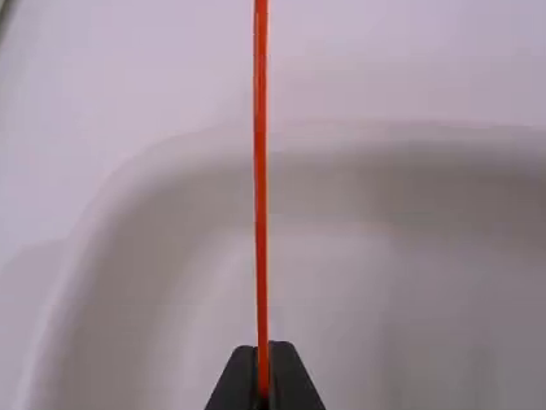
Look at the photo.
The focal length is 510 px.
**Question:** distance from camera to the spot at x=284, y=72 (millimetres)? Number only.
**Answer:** 191

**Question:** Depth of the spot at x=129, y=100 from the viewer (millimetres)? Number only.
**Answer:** 211

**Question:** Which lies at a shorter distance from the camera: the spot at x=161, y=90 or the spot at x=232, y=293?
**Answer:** spot at x=232, y=293

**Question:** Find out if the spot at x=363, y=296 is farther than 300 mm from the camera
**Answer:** No

